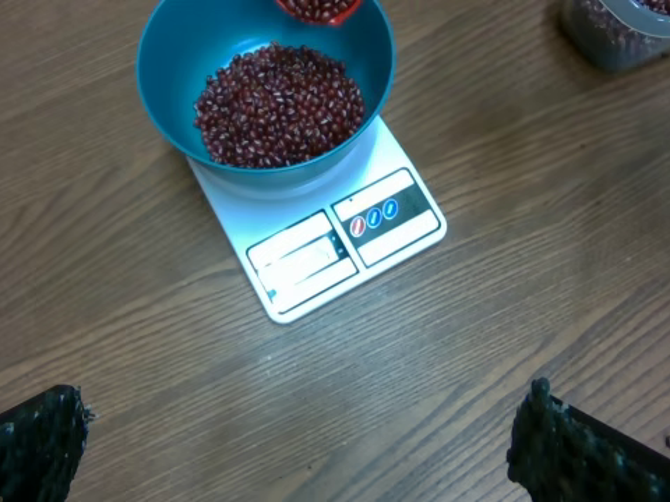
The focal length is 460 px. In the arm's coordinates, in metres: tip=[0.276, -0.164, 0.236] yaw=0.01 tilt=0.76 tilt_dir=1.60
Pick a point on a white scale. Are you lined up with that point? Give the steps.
White scale: at (321, 230)
Going straight down, the gripper lands at: (310, 401)
Gap right in the picture ≈ 0.008 m
Gap up in the picture ≈ 0.123 m
Picture right, in the arm's axes = (cos(yaw), sin(yaw)) = (cos(0.01), sin(0.01)) = (1.000, 0.010)
Picture up, in the arm's axes = (-sin(yaw), cos(yaw)) = (-0.010, 1.000)
Move = gap right × picture right + gap up × picture up = 0.008 × (1.000, 0.010) + 0.123 × (-0.010, 1.000) = (0.007, 0.123) m
New position = tip + move = (0.276, -0.164) + (0.007, 0.123) = (0.283, -0.041) m
Length of the move = √(0.007² + 0.123²) = 0.123 m
Lined up (within 0.02 m)? 0.123 ≥ 0.02, so no
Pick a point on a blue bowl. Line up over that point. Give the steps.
Blue bowl: at (200, 32)
Going straight down, the gripper lands at: (310, 401)
Gap right in the picture ≈ -0.082 m
Gap up in the picture ≈ 0.260 m
Picture right, in the arm's axes = (cos(yaw), sin(yaw)) = (cos(0.01), sin(0.01)) = (1.000, 0.010)
Picture up, in the arm's axes = (-sin(yaw), cos(yaw)) = (-0.010, 1.000)
Move = gap right × picture right + gap up × picture up = -0.082 × (1.000, 0.010) + 0.260 × (-0.010, 1.000) = (-0.085, 0.259) m
New position = tip + move = (0.276, -0.164) + (-0.085, 0.259) = (0.191, 0.095) m
Length of the move = √((-0.085)² + 0.259²) = 0.273 m
Lined up to begin with (within 0.02 m)? 0.273 ≥ 0.02, so no
